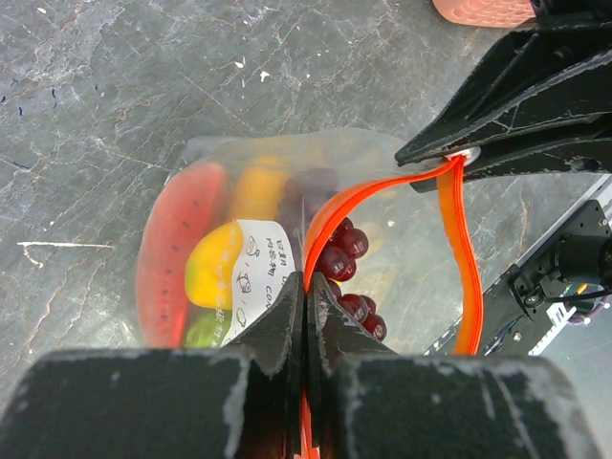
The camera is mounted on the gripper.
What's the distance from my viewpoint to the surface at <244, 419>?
~1.4 in.
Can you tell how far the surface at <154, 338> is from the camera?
~12.5 in.
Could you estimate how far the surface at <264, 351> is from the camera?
~3.0 in.
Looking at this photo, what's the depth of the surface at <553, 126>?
~5.6 in.
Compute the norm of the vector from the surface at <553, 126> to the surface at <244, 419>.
~6.2 in.
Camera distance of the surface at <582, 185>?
~20.9 in.
